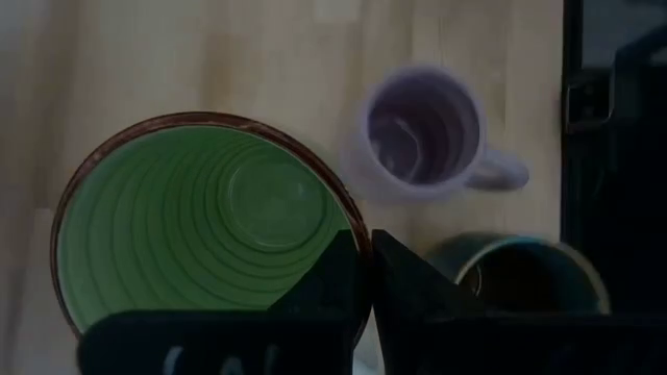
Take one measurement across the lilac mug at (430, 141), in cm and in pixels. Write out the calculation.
True span ≈ 8.2 cm
Opposite edges: (422, 66), (437, 198)
Span in pixels = √((437 − 422)² + (198 − 66)²) = 133 px
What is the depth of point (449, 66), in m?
0.319
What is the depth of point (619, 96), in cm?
28.5
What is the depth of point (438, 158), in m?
0.268
